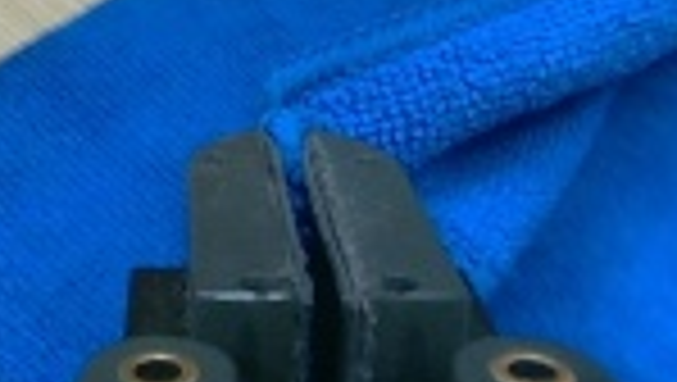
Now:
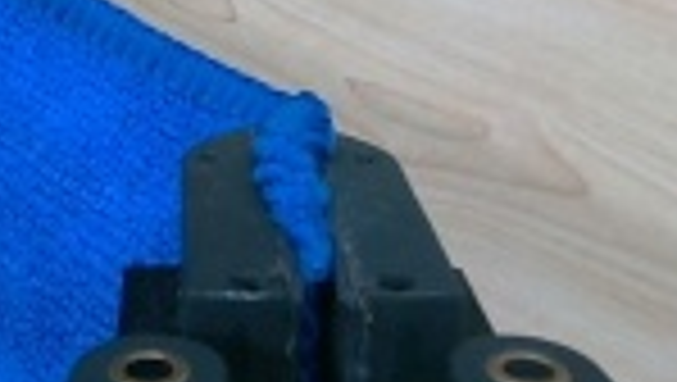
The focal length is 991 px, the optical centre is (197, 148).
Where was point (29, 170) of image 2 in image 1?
out of view
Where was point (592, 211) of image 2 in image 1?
out of view
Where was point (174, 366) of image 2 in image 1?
on the gripper
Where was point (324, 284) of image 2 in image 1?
on the gripper
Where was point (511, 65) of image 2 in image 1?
out of view
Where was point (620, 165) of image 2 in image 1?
out of view
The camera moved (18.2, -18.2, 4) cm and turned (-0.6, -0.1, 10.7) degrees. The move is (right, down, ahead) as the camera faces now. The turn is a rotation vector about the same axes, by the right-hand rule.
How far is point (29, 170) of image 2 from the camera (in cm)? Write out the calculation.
In image 1: out of view, so can't triangulate
Estimated depth ≈ 11.7 cm
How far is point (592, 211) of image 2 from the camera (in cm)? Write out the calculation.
In image 1: out of view, so can't triangulate
Estimated depth ≈ 21.1 cm
